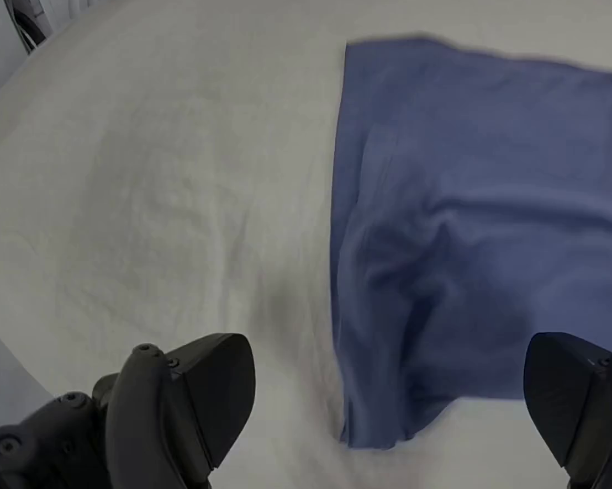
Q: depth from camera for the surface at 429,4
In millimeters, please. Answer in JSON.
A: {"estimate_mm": 298}
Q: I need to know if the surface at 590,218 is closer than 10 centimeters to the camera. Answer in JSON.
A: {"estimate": false}
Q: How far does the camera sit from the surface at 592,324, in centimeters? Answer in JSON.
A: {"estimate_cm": 12.9}
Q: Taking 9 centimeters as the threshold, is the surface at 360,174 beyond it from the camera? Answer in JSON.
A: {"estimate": true}
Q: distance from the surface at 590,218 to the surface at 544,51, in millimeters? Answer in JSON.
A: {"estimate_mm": 239}
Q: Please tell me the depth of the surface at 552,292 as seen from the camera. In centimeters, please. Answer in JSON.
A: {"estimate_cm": 14.2}
